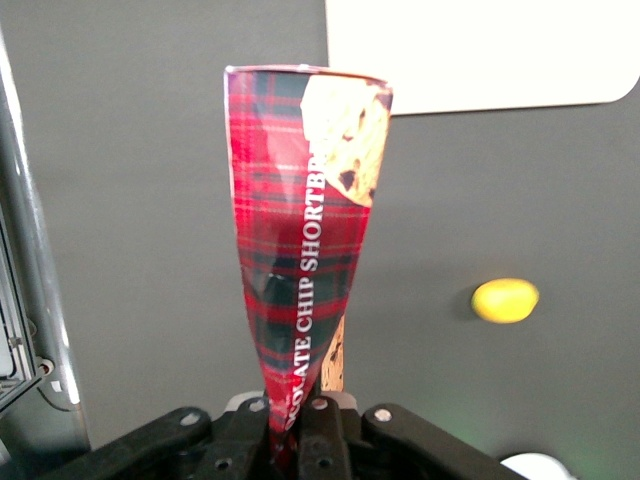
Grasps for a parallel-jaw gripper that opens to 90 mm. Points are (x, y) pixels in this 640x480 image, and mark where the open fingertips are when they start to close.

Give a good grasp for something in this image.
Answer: [[500, 269], [501, 325]]

